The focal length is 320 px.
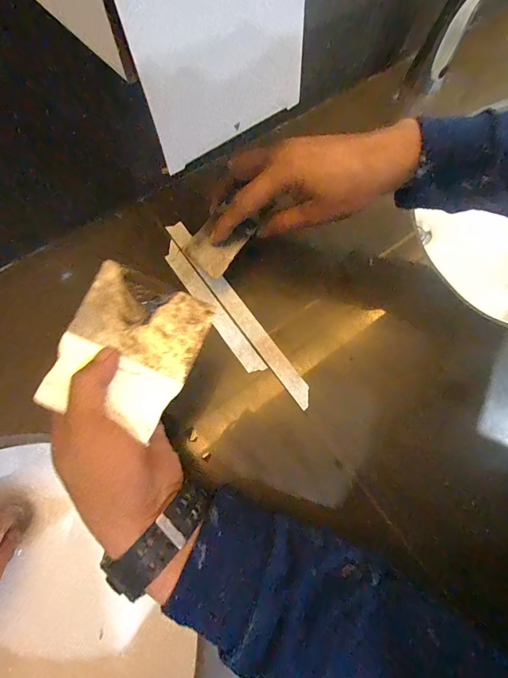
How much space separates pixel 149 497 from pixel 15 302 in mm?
272

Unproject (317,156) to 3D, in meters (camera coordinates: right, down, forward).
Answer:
(0.049, -0.142, 0.253)

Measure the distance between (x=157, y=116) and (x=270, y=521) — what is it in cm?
27.5

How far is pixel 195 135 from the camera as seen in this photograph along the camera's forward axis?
20.8 cm

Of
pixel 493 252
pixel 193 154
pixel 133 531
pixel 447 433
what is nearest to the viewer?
pixel 133 531

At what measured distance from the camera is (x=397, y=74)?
486 millimetres

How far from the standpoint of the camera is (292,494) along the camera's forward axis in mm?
280

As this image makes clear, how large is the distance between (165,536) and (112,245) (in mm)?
301

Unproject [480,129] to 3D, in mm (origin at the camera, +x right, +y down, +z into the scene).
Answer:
(171, -158, 244)

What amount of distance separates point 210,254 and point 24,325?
217 millimetres

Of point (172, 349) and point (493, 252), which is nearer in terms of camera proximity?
point (172, 349)

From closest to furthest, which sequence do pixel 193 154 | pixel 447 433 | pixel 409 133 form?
pixel 193 154 → pixel 409 133 → pixel 447 433

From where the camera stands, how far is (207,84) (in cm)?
19.6

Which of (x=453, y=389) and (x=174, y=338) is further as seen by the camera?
(x=453, y=389)

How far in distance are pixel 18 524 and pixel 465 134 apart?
64.3 centimetres

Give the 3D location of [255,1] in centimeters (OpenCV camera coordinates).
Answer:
(0.1, -19.1, 18.3)

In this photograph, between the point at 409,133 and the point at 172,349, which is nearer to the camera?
the point at 172,349

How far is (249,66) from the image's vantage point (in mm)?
206

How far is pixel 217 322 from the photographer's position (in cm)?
32.8

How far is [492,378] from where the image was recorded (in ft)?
1.109

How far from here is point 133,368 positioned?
0.223 m

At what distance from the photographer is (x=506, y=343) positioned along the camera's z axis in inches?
13.45

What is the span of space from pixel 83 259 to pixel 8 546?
36.3 cm
